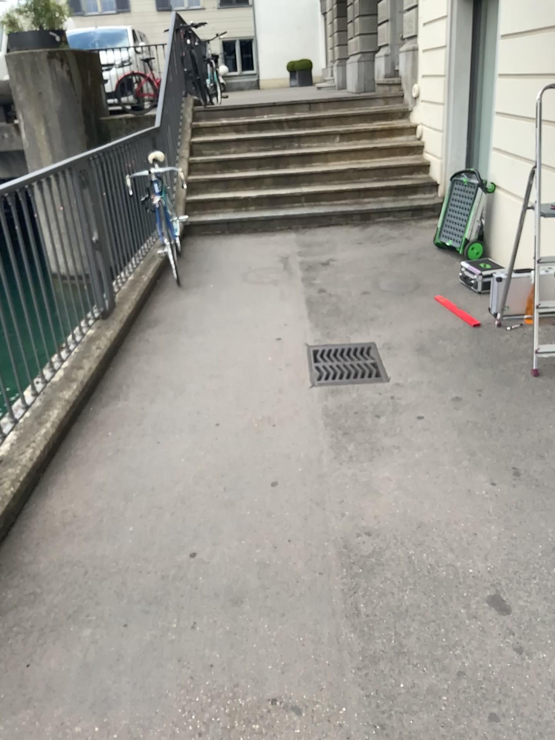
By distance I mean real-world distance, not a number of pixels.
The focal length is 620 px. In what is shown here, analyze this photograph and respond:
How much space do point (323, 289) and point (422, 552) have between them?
9.81 ft

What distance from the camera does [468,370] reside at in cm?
344

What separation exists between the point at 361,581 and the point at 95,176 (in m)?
3.15

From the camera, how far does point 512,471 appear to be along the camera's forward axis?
2518mm

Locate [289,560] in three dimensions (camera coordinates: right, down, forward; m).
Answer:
(0.04, 0.68, 2.13)

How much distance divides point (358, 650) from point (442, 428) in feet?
4.41

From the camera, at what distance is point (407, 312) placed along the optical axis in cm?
432

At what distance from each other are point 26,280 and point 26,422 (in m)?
0.65

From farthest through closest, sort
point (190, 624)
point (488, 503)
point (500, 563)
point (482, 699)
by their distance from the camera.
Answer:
point (488, 503)
point (500, 563)
point (190, 624)
point (482, 699)

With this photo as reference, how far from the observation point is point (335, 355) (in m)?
3.71

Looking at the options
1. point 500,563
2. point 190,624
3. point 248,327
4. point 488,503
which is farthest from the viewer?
point 248,327

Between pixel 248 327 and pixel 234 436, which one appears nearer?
pixel 234 436

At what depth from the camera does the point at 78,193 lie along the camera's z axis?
11.9 feet

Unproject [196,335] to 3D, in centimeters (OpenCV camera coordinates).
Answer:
(-53, -18, 415)

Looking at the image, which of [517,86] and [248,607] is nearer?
[248,607]

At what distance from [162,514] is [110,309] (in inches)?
75.7

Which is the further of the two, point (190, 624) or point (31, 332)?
point (31, 332)

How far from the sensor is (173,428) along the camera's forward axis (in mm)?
3033

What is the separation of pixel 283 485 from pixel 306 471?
0.14 meters

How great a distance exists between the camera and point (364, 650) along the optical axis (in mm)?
1777

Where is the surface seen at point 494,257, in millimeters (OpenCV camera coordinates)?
(1747, -838, 4977)

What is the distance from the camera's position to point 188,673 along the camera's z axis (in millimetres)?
1739

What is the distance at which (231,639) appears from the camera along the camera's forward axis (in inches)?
72.5
